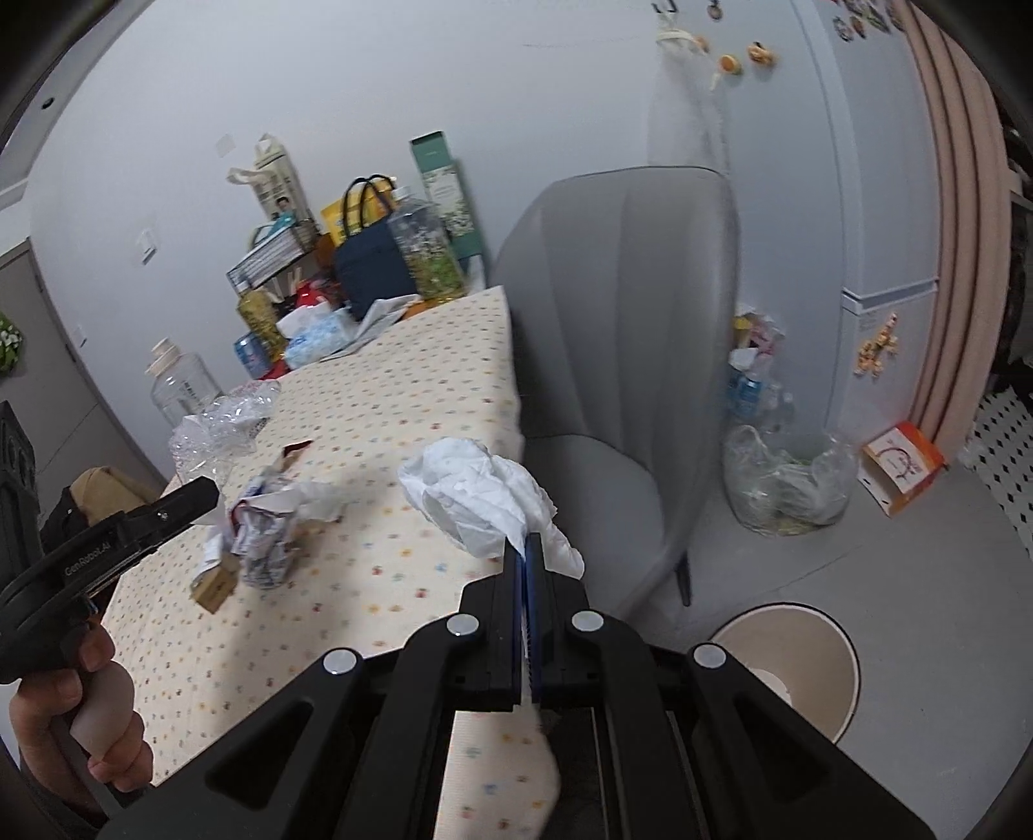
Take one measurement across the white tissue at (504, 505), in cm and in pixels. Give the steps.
True size ≈ 3.4 cm
Opposite edges: (465, 549), (531, 476)
Size in the image = √((531 − 465)² + (549 − 476)²) = 98 px
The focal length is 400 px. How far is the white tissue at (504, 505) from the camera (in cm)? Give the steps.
Depth = focal length × true size / size in the image = 400 × 3.4 / 98 = 13.9 cm
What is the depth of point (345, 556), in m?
0.28
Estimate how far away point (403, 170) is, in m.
0.84
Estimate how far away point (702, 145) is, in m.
0.78
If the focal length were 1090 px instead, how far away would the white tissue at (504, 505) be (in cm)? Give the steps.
Depth = focal length × true size / size in the image = 1090 × 3.4 / 98 = 37.8 cm
